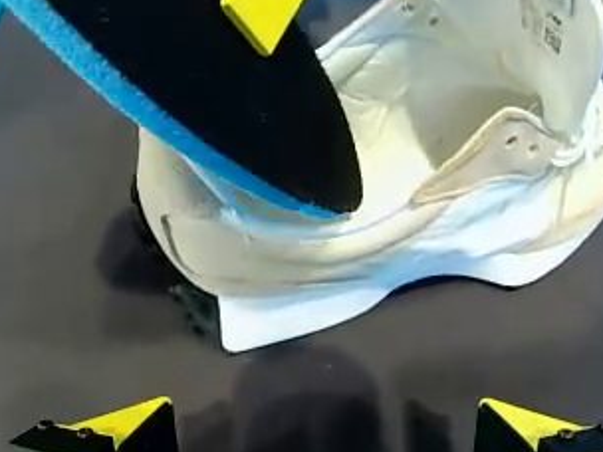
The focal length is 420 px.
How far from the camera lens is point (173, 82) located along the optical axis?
0.067 m

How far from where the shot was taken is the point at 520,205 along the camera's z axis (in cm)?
16.4

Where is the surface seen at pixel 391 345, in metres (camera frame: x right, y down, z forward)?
(0.044, 0.058, 0.195)

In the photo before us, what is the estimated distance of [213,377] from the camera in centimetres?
19.0

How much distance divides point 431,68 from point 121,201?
0.190 meters

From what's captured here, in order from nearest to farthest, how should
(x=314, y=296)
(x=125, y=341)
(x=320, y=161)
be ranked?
(x=320, y=161) → (x=314, y=296) → (x=125, y=341)

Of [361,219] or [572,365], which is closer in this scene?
[361,219]

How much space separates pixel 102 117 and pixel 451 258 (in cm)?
25.7

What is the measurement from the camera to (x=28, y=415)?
0.583 feet

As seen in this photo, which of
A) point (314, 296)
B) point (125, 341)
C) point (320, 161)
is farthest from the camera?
point (125, 341)

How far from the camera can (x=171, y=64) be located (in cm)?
6.8

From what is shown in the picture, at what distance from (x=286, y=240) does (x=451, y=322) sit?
0.116 metres

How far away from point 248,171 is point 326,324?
5.07 inches

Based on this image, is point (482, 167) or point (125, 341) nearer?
point (482, 167)

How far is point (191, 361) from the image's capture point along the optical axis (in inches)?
7.64

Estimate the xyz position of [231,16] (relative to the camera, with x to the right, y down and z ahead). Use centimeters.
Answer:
(-1.7, -5.0, 9.0)

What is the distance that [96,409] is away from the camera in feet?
0.595

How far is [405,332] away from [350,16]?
0.886ft

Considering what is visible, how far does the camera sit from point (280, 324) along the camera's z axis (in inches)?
7.33

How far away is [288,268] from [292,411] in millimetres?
84

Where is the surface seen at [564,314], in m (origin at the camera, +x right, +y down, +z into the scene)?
(0.146, 0.048, 0.198)

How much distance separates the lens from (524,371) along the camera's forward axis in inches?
7.26
